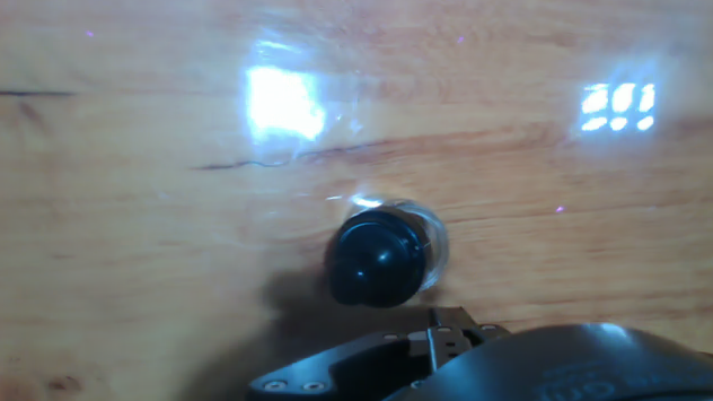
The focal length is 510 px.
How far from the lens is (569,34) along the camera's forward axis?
1.476 ft

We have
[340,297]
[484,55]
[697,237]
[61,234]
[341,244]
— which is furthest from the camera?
[697,237]

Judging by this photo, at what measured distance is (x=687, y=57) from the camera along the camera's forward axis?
0.466m

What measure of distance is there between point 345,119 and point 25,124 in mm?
248

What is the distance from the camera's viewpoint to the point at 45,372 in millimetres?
405

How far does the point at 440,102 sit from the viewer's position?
439 millimetres

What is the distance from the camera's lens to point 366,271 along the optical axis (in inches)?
11.38

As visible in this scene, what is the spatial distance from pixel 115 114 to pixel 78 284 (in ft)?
0.447

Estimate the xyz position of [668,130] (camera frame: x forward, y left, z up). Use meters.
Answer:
(0.468, -0.287, 0.064)

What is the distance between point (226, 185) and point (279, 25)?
138mm

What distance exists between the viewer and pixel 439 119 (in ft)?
1.442

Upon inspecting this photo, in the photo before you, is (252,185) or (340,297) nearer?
(340,297)

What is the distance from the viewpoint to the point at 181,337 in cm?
41.9

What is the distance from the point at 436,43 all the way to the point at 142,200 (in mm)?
274

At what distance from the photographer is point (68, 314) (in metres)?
0.406

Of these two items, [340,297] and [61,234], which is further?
[61,234]

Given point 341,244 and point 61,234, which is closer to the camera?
point 341,244

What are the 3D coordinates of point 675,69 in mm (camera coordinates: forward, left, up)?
(465, -291, 120)

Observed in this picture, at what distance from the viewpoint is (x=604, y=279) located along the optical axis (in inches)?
18.45

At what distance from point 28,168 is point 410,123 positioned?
304 mm

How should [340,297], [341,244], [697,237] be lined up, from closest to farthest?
[340,297]
[341,244]
[697,237]

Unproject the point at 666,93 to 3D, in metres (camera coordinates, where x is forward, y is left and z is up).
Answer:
(0.465, -0.283, 0.098)

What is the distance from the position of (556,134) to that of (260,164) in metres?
0.262
